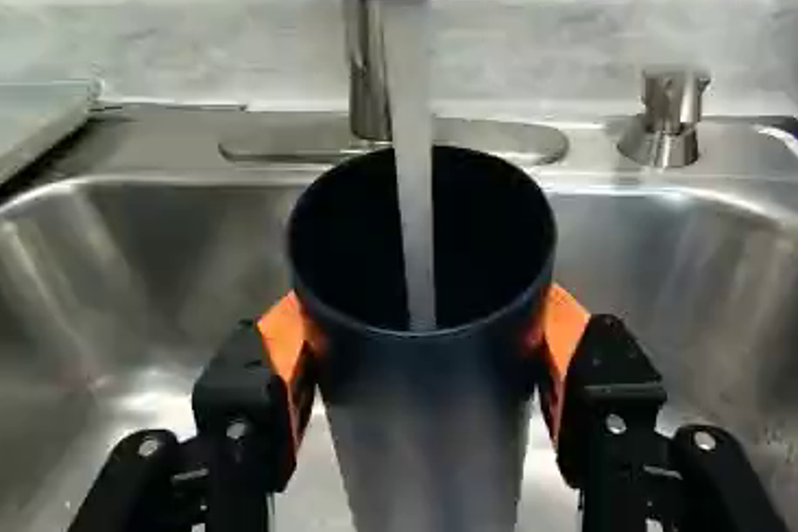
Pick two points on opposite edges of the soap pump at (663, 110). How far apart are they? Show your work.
Real size ~ 6.5 cm
Edges: (655, 165), (670, 66)
Size in pixels = sqrt((670 - 655)**2 + (165 - 66)**2) = 100 px
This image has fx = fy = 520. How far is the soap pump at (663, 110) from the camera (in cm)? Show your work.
Distance from the camera = focal length * real size / size in pixels = 520 * 6.5 / 100 = 33.8 cm
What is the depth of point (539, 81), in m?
0.428
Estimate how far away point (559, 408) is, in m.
0.140
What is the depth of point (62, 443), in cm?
38.3
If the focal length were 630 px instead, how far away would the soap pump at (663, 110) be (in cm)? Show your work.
Distance from the camera = focal length * real size / size in pixels = 630 * 6.5 / 100 = 41.0 cm
